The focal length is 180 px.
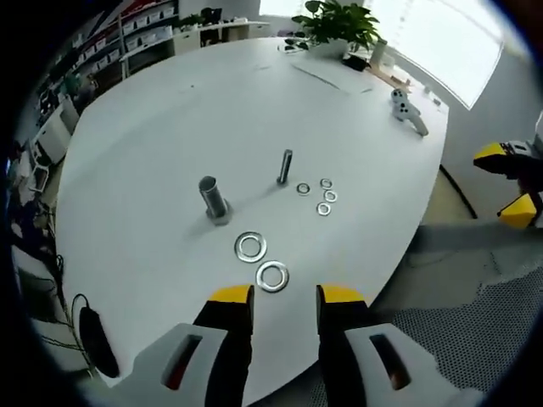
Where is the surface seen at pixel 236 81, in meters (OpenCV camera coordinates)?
(-0.125, -0.325, 0.375)

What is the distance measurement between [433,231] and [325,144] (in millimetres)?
245

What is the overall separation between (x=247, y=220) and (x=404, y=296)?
0.792 ft

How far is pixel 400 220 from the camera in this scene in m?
0.24

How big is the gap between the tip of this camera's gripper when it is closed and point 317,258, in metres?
0.09

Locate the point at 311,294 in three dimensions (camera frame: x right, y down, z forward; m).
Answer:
(0.031, 0.098, 0.180)

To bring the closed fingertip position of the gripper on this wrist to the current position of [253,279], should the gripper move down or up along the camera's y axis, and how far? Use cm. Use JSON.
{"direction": "down", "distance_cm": 2.9}

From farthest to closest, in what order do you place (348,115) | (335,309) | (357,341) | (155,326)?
(348,115)
(155,326)
(335,309)
(357,341)

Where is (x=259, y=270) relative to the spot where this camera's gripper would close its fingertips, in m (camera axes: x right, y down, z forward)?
(-0.024, 0.020, 0.061)

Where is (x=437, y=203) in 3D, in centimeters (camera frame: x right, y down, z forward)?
(29.9, -0.4, 25.5)

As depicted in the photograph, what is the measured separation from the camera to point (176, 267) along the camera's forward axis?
6.75 inches

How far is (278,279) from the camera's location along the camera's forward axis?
18.4cm

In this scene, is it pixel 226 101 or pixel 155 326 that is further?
pixel 226 101

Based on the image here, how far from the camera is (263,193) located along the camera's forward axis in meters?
0.23

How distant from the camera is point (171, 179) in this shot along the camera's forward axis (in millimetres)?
223

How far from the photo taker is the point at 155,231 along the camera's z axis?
0.608 ft

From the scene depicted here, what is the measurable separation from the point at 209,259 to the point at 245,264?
41mm

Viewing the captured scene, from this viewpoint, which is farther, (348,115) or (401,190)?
(348,115)

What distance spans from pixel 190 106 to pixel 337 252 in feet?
1.30

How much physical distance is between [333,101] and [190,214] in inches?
15.69

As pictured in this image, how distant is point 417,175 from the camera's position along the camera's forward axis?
299 millimetres

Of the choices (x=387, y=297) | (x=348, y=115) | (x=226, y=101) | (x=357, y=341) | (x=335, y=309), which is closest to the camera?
(x=357, y=341)

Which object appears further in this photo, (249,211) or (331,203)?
(331,203)

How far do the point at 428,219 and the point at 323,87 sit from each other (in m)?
0.42

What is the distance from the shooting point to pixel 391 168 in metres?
0.29

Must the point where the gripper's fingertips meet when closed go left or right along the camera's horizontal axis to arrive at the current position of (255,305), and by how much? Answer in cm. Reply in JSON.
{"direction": "left", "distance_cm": 2.7}

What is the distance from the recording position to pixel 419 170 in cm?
30.9
